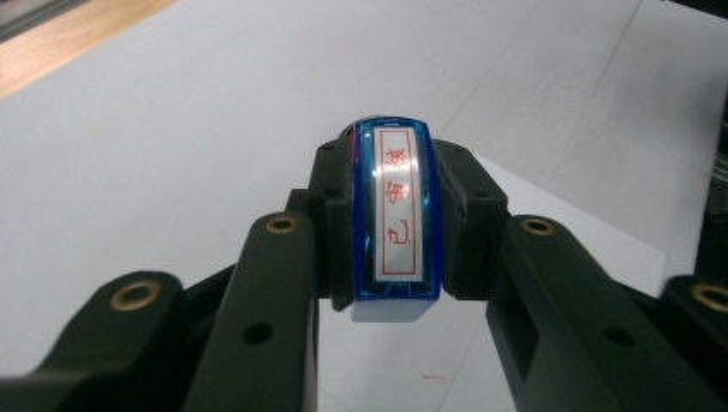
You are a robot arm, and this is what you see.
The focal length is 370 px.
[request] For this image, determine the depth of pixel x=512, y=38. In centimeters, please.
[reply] 37.6 centimeters.
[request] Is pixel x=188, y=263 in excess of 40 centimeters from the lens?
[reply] No.
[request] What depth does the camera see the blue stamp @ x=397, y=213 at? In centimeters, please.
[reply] 8.7 centimeters.
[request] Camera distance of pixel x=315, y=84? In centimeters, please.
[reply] 32.3 centimeters.
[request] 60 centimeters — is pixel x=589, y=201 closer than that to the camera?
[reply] Yes.
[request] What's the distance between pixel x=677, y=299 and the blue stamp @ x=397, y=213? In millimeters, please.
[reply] 53 millimeters.
